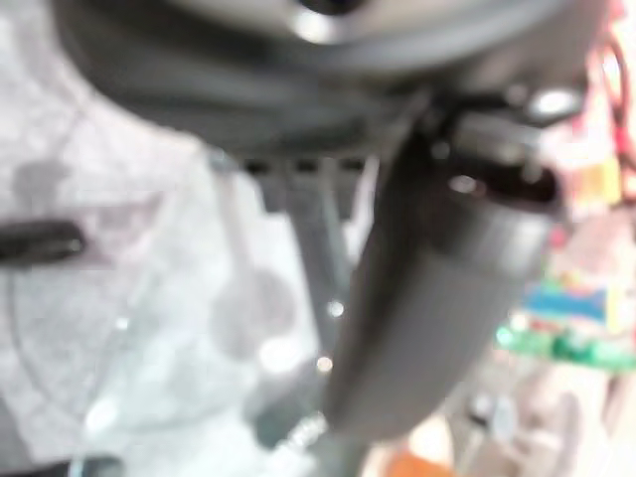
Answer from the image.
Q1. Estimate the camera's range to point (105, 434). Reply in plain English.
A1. From the viewpoint of this photo, point (105, 434) is 24.0 centimetres away.

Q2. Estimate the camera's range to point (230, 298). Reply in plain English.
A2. From the viewpoint of this photo, point (230, 298) is 30.4 centimetres away.

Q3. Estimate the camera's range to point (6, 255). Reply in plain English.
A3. From the viewpoint of this photo, point (6, 255) is 40.3 centimetres away.

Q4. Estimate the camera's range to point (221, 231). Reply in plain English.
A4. From the viewpoint of this photo, point (221, 231) is 30.1 centimetres away.

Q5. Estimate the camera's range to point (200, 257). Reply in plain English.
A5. From the viewpoint of this photo, point (200, 257) is 28.8 centimetres away.

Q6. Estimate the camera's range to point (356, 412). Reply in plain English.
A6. From the viewpoint of this photo, point (356, 412) is 8.8 centimetres away.

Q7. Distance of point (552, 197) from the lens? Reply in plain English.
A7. The z-distance from the camera to point (552, 197) is 5.2 centimetres.

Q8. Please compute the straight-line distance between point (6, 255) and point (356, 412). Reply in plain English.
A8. Point (6, 255) and point (356, 412) are 55.2 centimetres apart.

